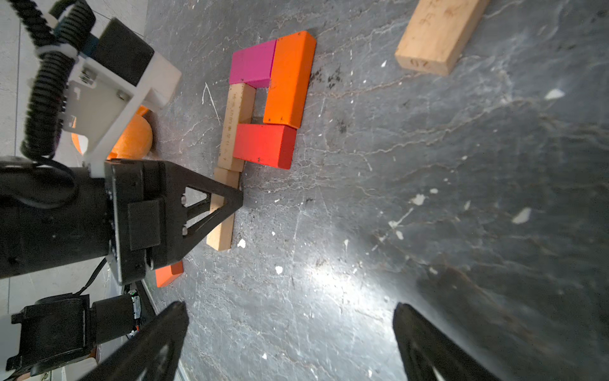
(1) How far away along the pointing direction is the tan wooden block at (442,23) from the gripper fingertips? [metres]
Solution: 0.05 m from the fingertips.
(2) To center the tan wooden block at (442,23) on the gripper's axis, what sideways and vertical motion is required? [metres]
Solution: The gripper should go 0.07 m right and 0.11 m up.
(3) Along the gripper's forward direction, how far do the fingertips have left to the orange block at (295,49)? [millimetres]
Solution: 117 mm from the fingertips.
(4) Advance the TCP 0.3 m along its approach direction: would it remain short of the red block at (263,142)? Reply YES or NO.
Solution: NO
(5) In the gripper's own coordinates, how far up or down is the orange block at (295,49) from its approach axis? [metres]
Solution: The up/down move of the end effector in its own frame that lines it up with the orange block at (295,49) is 0.10 m up.
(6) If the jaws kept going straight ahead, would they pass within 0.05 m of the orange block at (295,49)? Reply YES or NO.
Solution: NO
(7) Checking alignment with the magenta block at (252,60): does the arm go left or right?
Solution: Easy: left.
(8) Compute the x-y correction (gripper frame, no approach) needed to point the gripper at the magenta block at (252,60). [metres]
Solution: Aligning the claw with the magenta block at (252,60) in the gripper's own frame takes 0.04 m left and 0.10 m up.
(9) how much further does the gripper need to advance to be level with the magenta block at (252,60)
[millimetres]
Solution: I'd say 151 mm.
